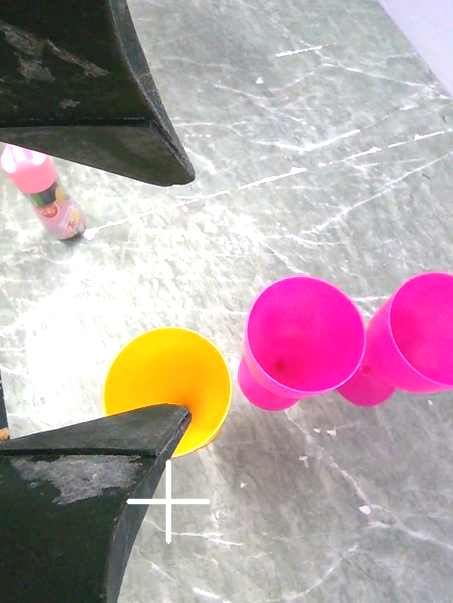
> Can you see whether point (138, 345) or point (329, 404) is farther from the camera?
Point (329, 404).
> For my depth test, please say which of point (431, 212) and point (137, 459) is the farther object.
Point (431, 212).
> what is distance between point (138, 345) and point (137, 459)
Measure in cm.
About 15.7 centimeters.
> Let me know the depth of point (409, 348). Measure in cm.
About 33.3 centimeters.
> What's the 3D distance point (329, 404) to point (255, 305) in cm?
About 19.3 centimeters.
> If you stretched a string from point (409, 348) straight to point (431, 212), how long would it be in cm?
About 24.9 centimeters.
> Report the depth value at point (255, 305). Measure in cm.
About 26.3 centimeters.
